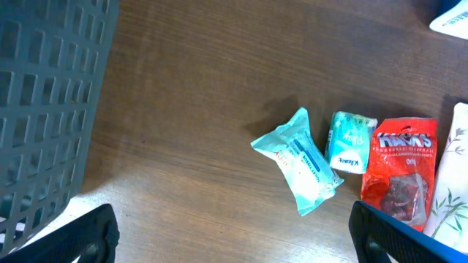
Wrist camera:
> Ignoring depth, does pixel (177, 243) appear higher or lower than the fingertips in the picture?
In the picture, pixel (177, 243) appears lower than the fingertips.
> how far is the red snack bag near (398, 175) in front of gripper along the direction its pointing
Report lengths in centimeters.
17.8 centimeters or so.
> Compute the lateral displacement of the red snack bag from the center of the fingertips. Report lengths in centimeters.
Roughly 21.2 centimeters to the right for the red snack bag.
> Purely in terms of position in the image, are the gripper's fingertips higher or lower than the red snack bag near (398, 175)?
In the image, the gripper's fingertips appear lower than the red snack bag near (398, 175).
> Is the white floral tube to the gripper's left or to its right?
Right.
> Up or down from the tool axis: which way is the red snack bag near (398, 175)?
To aim directly at the red snack bag near (398, 175), the end effector must shift, in its own frame, down.
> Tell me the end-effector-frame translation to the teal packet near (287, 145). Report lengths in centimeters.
In the gripper's own frame, the offset from the fingertips to the teal packet near (287, 145) is 6.6 centimeters to the right, 7.6 centimeters down and 19.2 centimeters forward.
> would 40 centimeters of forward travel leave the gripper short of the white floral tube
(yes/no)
no
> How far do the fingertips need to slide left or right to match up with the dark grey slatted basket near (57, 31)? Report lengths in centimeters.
Should be 16.0 centimeters to the left.
